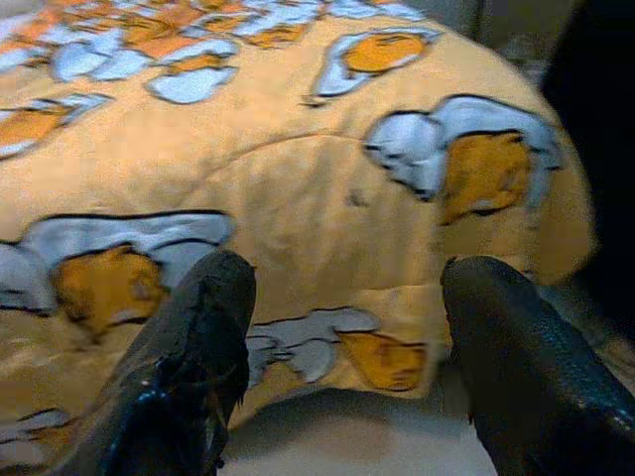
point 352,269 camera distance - 47.4 cm
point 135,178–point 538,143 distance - 48.0 cm
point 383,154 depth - 45.3 cm
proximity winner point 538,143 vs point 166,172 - point 166,172
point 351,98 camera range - 48.0 cm
